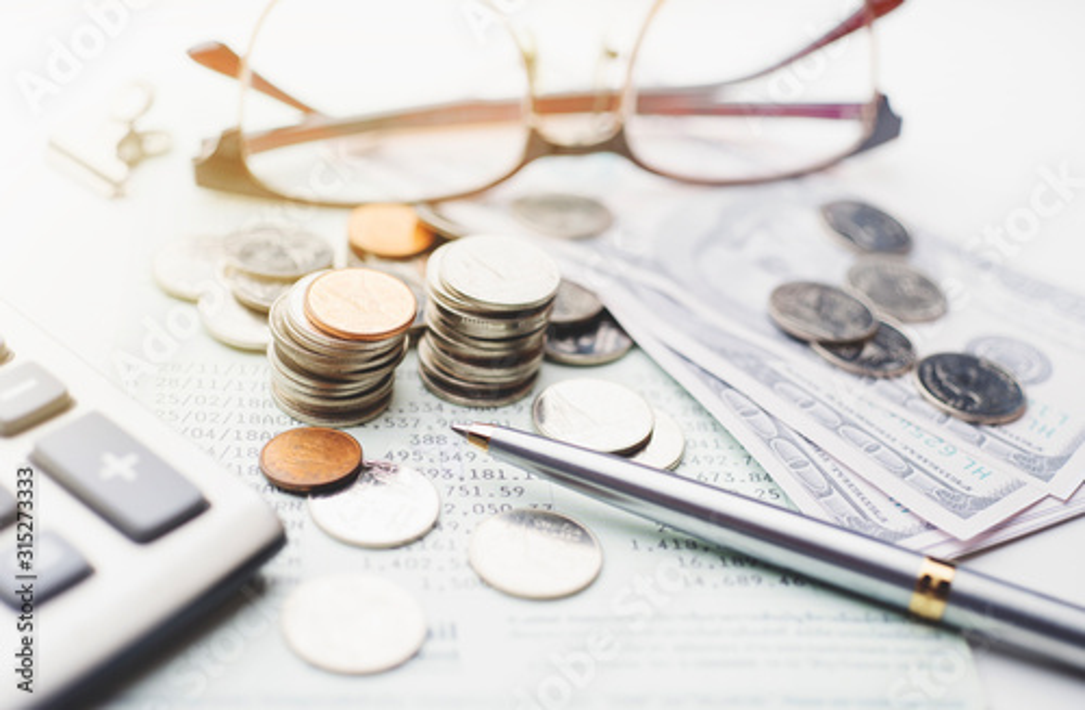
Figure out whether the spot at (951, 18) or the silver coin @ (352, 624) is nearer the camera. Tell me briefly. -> The closer one is the silver coin @ (352, 624).
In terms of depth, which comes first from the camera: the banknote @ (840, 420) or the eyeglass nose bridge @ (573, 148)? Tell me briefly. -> The banknote is nearer.
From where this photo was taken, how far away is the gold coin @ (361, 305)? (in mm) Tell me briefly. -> Somewhere near 274mm.
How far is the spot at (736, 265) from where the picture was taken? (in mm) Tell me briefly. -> It's roughly 338mm from the lens.
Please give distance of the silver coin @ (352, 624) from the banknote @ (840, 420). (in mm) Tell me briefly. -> I get 106mm.
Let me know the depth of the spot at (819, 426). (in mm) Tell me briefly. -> 294mm.
